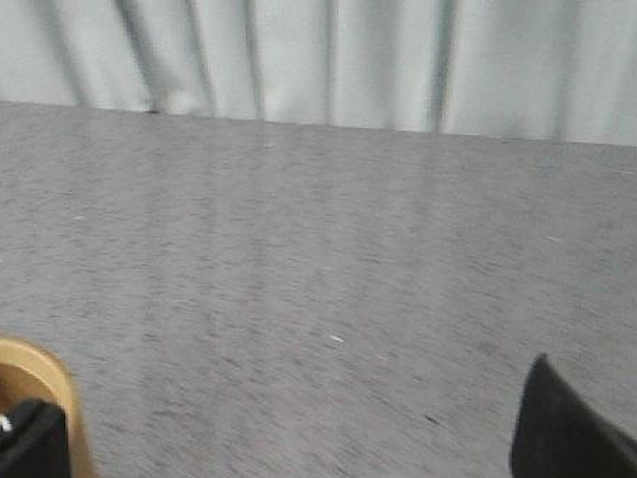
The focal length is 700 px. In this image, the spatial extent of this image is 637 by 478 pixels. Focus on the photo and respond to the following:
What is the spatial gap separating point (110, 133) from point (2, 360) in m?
0.46

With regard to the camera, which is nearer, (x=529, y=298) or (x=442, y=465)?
(x=442, y=465)

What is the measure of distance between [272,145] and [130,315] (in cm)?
25.9

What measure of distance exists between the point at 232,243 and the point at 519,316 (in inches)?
8.42

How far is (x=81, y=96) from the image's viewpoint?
0.73 m

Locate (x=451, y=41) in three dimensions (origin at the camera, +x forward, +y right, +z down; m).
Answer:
(0.656, 0.121, -0.180)

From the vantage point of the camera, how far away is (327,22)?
64.9cm

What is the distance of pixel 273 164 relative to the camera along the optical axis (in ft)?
2.10

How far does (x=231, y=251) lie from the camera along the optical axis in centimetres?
52.8

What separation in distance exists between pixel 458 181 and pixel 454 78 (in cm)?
11.0

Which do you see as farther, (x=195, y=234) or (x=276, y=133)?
(x=276, y=133)

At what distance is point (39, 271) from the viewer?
0.50 meters

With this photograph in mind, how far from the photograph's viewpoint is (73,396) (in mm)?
240

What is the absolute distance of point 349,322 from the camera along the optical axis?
1.538 feet

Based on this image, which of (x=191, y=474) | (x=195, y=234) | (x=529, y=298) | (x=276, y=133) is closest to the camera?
(x=191, y=474)

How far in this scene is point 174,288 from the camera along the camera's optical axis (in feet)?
1.61

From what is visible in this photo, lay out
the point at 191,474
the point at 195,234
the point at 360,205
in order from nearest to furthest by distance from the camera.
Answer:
1. the point at 191,474
2. the point at 195,234
3. the point at 360,205

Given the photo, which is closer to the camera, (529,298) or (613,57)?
(529,298)

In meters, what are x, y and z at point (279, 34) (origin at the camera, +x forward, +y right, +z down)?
(0.659, -0.037, -0.191)

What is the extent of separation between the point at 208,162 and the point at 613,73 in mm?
367

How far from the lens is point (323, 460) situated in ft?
1.24

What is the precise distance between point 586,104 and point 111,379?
0.50 meters

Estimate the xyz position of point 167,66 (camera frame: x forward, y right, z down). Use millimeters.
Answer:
(685, -149, -170)
